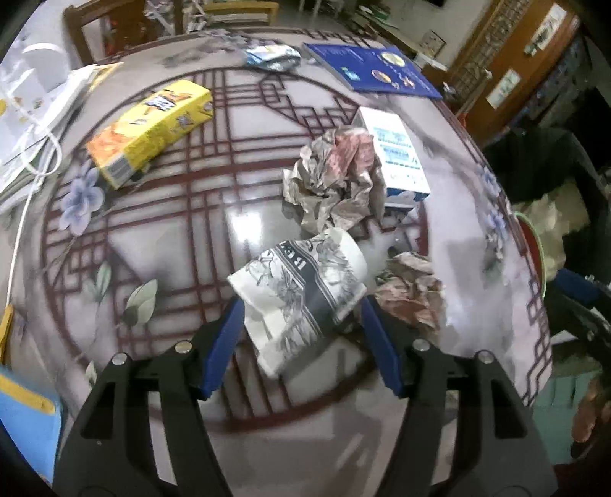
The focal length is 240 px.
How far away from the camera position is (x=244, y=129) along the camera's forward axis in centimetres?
22.3

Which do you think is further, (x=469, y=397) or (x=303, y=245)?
(x=303, y=245)

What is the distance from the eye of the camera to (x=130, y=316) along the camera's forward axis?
13.6 centimetres

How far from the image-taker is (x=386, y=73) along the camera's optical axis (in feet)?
1.113

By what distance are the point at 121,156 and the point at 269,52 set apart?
24.4 centimetres

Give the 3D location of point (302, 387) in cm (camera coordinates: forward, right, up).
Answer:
(14.5, -0.1, -10.5)

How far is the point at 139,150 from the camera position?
0.536 ft

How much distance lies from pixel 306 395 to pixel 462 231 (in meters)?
0.240

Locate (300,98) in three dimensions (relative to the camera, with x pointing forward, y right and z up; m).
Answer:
(0.262, -0.004, 0.181)

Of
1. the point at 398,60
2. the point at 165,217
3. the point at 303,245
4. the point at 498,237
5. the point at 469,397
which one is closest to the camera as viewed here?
the point at 469,397

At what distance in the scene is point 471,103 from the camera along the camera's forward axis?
1.442 metres

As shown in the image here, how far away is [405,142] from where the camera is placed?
211 millimetres

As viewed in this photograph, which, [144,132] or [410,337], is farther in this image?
[144,132]

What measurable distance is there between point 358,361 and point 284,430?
0.078 metres

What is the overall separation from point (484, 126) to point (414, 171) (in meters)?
2.387

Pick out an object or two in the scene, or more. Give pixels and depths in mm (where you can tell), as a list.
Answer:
- white cable (23,214)
- blue-white wrapper (273,57): 252 mm
- patterned round table (191,229): 172 mm
- yellow box (153,126): 160 mm
- blue booklet (374,69): 335 mm
- crushed white paper cup (302,283): 133 mm

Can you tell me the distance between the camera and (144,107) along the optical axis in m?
0.166

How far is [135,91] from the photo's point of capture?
22.4 cm
